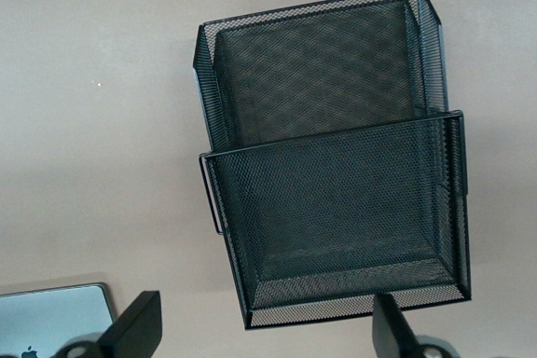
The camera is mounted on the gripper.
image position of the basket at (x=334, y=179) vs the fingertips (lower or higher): higher
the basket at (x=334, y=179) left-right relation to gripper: right
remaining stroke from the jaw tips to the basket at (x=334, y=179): 33.8 cm
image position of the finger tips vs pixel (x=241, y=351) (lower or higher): higher
